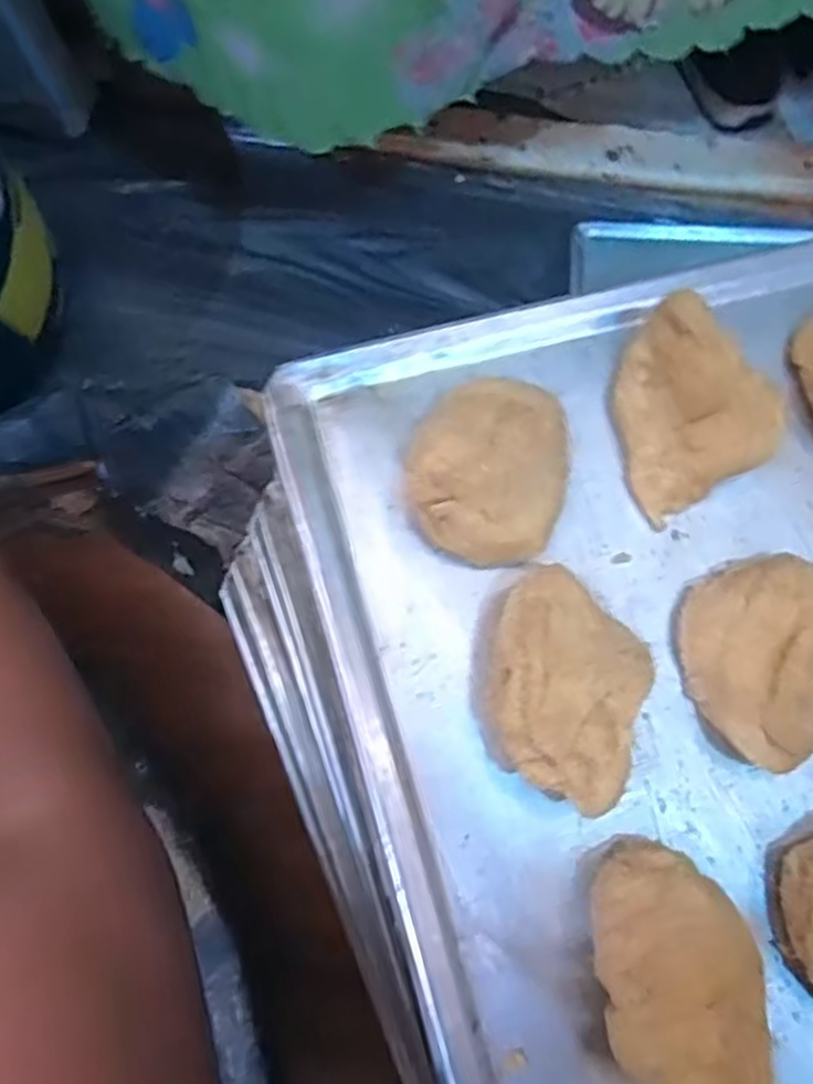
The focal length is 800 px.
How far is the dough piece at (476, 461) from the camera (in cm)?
23.9
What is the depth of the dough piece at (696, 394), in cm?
25.0
